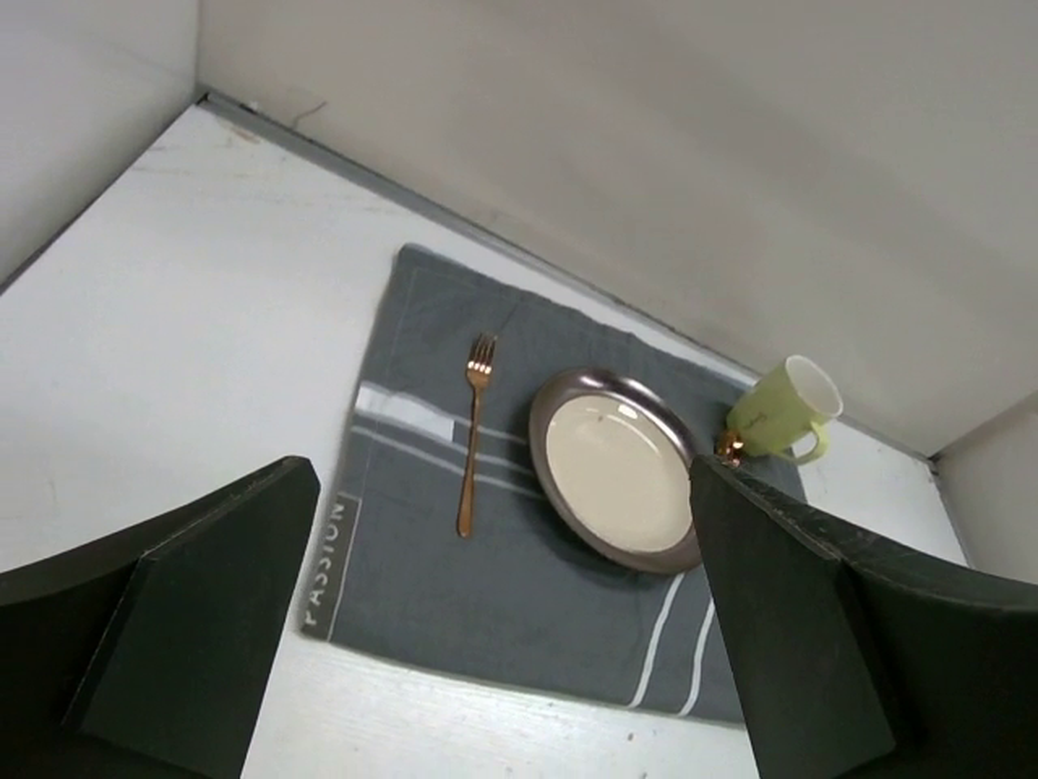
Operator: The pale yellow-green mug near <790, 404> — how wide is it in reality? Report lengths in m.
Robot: It measures about 0.122 m.
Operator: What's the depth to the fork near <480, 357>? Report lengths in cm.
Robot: Roughly 61.7 cm.
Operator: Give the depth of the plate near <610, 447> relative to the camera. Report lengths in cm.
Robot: Close to 63.3 cm.
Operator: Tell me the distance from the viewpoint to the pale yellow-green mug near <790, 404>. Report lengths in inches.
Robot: It's about 26.8 in away.
